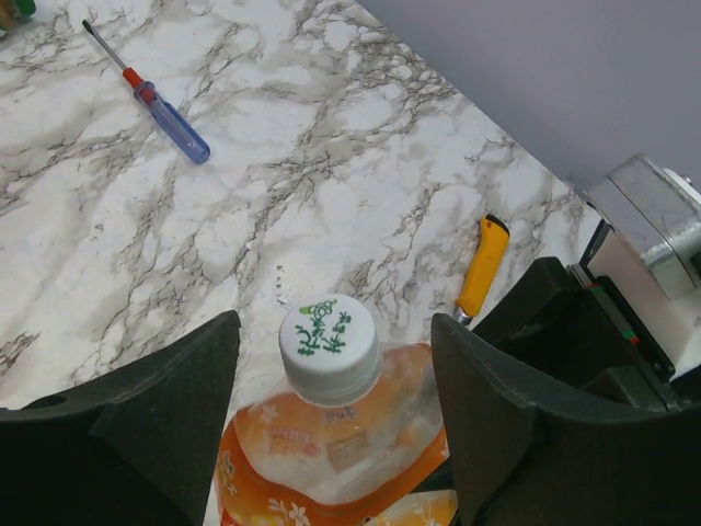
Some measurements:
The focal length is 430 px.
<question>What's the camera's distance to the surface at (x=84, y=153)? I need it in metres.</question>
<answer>About 0.41m from the camera.</answer>
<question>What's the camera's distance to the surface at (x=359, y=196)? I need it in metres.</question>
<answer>About 0.48m from the camera.</answer>
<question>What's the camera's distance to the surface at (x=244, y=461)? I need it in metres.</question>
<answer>About 0.15m from the camera.</answer>
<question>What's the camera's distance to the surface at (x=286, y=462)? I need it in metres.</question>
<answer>About 0.15m from the camera.</answer>
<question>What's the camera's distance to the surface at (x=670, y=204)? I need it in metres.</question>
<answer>About 0.14m from the camera.</answer>
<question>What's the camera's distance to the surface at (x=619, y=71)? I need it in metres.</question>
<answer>About 0.50m from the camera.</answer>
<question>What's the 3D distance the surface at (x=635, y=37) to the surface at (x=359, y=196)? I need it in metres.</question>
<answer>About 0.35m.</answer>
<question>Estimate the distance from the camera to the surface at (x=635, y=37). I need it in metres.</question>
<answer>I'd say 0.47m.</answer>
